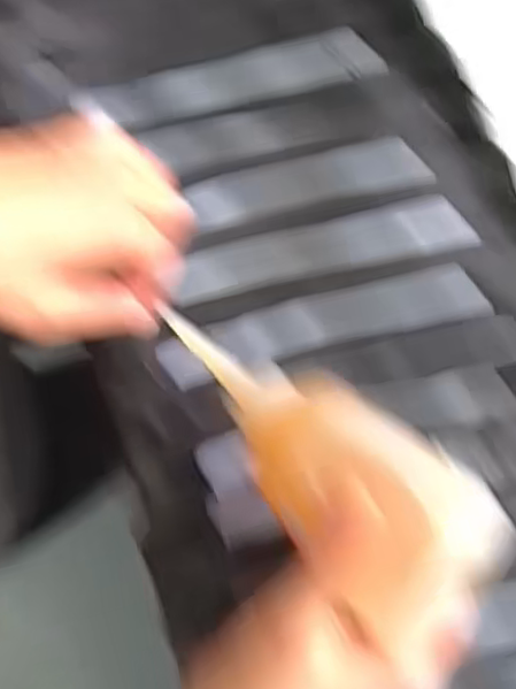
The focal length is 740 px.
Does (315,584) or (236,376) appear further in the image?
(236,376)

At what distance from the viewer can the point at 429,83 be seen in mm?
360

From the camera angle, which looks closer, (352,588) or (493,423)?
(352,588)

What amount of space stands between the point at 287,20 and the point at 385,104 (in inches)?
2.94

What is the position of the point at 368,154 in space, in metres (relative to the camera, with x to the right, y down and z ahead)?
(0.058, -0.099, 0.373)

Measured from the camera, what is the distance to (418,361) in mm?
378

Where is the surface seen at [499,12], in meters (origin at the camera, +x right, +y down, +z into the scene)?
(0.216, -0.297, 0.614)

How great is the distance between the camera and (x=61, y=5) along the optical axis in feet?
1.260

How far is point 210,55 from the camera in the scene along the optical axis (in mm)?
393

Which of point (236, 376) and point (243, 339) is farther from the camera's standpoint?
point (243, 339)

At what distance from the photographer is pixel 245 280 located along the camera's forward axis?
38.5 cm

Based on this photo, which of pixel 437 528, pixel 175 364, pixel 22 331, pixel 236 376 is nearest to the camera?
pixel 437 528

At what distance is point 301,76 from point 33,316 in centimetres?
19.3

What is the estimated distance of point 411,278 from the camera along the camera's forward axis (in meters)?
0.369

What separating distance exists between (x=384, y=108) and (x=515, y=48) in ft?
1.141

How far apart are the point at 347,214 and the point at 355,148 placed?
35 millimetres

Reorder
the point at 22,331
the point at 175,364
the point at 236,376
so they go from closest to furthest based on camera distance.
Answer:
the point at 22,331, the point at 236,376, the point at 175,364

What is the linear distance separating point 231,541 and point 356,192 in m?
0.184

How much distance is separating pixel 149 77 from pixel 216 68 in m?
0.036

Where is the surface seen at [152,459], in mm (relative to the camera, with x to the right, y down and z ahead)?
(-50, 54, 376)

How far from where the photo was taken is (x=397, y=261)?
1.215 ft

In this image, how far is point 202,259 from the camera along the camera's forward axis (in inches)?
15.23

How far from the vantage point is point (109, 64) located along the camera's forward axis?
39.1cm
